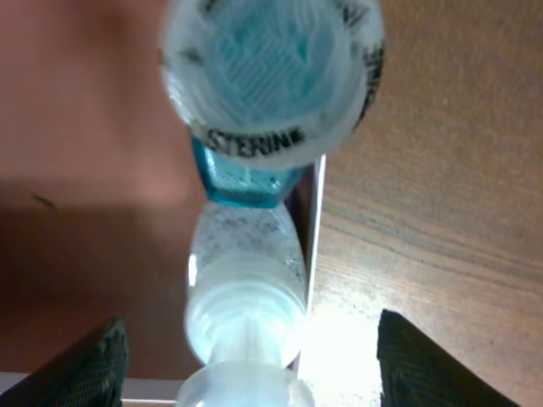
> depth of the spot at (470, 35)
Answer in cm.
22 centimeters
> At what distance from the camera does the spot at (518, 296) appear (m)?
0.28 meters
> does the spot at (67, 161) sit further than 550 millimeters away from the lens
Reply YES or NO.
NO
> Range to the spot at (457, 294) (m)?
0.27 meters
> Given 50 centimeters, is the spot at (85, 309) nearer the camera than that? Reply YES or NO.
YES
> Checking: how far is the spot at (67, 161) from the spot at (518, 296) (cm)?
33 centimeters
